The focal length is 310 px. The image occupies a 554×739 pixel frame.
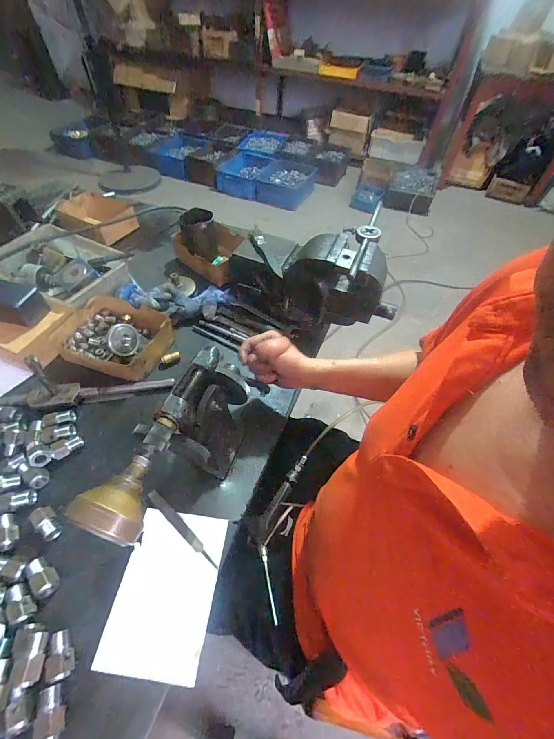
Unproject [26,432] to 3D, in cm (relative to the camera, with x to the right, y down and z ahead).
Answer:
(-36.6, 9.3, 45.6)

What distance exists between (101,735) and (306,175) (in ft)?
9.709

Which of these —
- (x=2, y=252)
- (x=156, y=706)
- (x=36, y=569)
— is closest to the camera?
(x=156, y=706)

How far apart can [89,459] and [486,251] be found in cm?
236.5

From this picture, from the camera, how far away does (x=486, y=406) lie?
0.201m

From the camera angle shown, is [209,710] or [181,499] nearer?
[181,499]

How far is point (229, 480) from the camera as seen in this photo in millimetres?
454

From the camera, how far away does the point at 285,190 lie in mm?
2394

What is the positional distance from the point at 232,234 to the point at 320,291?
28.5 centimetres

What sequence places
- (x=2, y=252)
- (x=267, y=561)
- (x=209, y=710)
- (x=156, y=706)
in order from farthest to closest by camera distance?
1. (x=209, y=710)
2. (x=2, y=252)
3. (x=267, y=561)
4. (x=156, y=706)

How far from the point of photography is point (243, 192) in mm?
2307

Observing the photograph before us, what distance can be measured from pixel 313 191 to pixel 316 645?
9.159 ft

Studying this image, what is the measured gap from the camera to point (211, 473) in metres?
0.456

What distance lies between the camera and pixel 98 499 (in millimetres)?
251

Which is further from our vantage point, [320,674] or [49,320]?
[49,320]

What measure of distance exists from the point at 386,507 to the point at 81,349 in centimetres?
54.8

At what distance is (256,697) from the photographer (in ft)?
2.437

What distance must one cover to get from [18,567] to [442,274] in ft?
7.082

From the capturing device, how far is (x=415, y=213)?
235.3cm

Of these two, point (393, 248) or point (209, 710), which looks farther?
point (393, 248)

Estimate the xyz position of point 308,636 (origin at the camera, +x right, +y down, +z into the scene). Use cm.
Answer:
(4.2, 35.5, 41.5)

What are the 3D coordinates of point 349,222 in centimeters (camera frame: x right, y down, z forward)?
(59.1, -120.0, 254.3)

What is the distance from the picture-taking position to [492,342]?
20.8 cm
